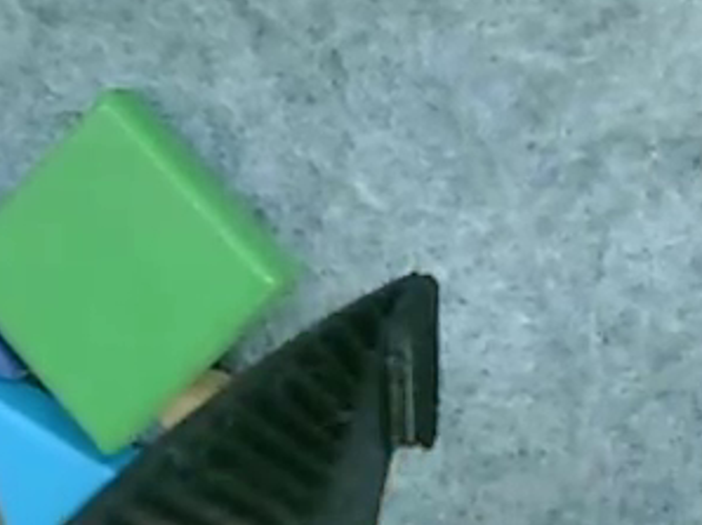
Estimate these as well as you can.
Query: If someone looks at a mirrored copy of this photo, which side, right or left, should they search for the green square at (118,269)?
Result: right
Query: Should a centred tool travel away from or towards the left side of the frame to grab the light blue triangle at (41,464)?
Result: towards
